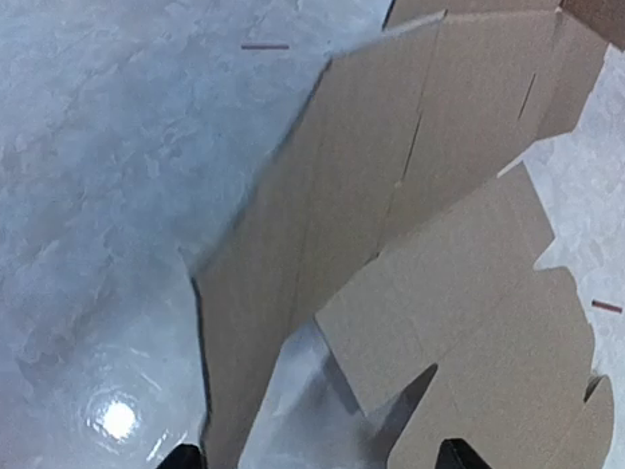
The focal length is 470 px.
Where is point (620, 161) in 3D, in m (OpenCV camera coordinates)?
(0.299, -0.070, 0.390)

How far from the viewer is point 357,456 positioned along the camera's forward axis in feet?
0.777

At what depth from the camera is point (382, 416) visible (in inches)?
9.79

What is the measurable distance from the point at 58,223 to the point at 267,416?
159mm

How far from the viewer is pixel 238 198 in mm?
278

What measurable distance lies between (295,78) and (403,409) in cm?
23.0

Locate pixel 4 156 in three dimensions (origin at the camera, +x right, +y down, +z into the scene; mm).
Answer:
(-192, -49, 251)

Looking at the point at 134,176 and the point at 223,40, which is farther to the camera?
the point at 223,40

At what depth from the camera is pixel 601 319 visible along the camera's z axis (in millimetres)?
312

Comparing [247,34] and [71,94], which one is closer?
[71,94]

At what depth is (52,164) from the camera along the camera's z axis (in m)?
0.257

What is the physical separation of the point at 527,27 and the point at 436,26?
0.229ft

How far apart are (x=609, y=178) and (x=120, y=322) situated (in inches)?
16.18

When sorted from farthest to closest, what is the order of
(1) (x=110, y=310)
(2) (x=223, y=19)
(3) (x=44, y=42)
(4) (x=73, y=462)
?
1. (2) (x=223, y=19)
2. (3) (x=44, y=42)
3. (1) (x=110, y=310)
4. (4) (x=73, y=462)

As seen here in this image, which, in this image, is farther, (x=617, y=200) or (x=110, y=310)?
(x=617, y=200)

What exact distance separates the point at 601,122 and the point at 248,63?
34.5 centimetres

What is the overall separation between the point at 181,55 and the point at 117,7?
0.247 ft

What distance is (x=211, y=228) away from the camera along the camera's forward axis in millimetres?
267

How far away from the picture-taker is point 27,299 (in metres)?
0.225

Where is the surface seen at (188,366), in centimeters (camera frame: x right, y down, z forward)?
(-6.4, 6.9, 23.5)

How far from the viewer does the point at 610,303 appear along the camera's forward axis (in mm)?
320

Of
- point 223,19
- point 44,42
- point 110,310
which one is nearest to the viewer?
point 110,310

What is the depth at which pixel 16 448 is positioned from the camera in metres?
0.195
